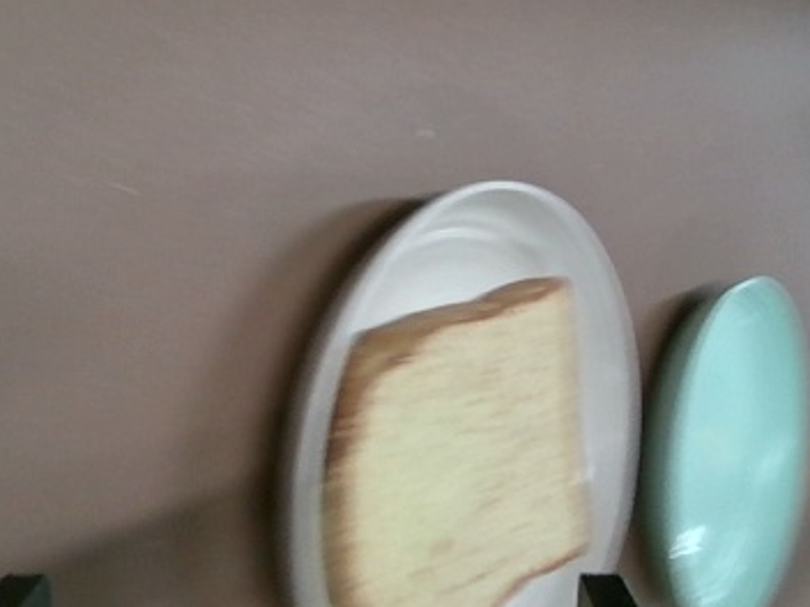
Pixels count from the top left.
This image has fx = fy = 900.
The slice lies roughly 0.150 m from the fingertips.
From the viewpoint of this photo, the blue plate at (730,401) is 0.537 m away.
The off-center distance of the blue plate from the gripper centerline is 0.225 m right.
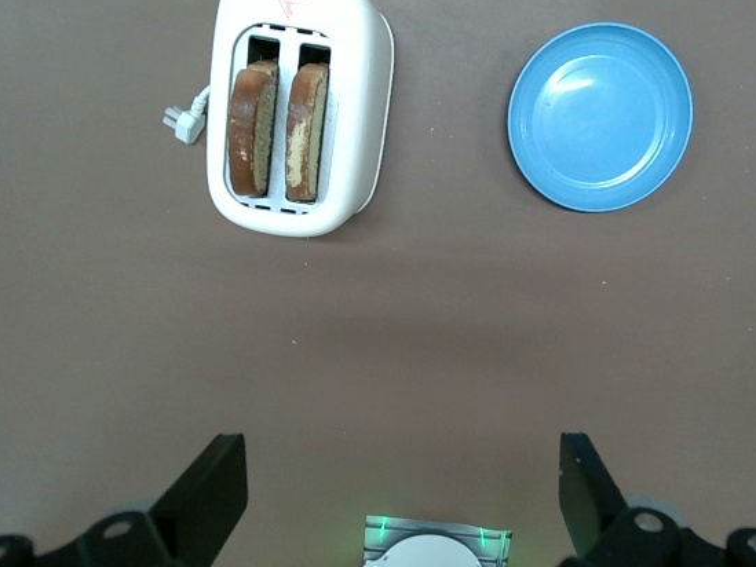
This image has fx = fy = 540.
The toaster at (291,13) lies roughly 0.366 m from the fingertips.
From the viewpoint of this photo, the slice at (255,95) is 0.390 m away.
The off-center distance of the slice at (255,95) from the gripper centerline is 0.124 m left.
